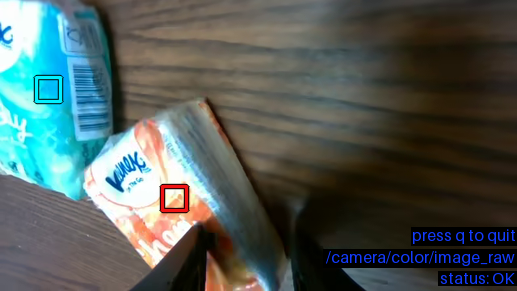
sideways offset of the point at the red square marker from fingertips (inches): left by 1.1
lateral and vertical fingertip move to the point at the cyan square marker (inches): left by 2.8, then up by 2.0
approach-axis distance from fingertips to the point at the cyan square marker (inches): 0.7
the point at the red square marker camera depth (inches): 3.6
